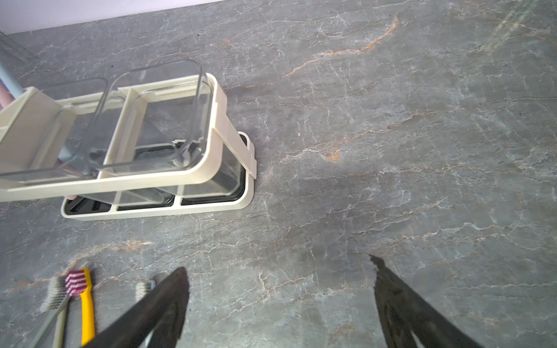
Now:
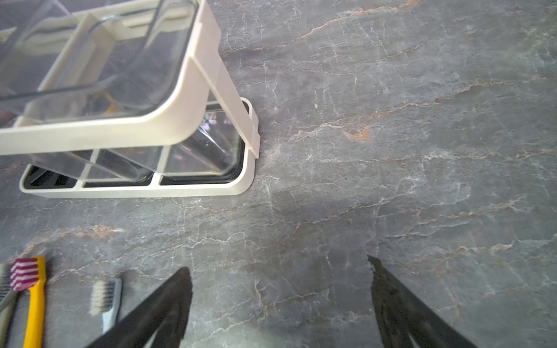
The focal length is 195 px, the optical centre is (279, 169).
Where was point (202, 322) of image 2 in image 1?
[221, 306]
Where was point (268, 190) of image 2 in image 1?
[265, 204]
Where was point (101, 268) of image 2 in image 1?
[136, 274]
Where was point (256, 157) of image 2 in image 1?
[254, 178]
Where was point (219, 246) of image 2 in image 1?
[230, 249]
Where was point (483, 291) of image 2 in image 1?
[417, 266]
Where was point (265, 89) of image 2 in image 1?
[258, 121]
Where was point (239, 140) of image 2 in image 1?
[241, 168]
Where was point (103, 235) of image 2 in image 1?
[135, 248]
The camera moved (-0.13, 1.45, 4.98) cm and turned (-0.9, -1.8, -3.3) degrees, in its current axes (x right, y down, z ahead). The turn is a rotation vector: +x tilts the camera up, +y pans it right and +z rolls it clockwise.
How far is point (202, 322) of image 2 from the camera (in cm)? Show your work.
In image 1: (221, 306)
Lens distortion: small, but non-square pixels can throw off triangulation
Depth ~ 13.5 cm
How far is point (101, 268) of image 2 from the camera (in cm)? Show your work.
In image 1: (136, 274)
Lens distortion: small, but non-square pixels can throw off triangulation
Depth ~ 16.2 cm
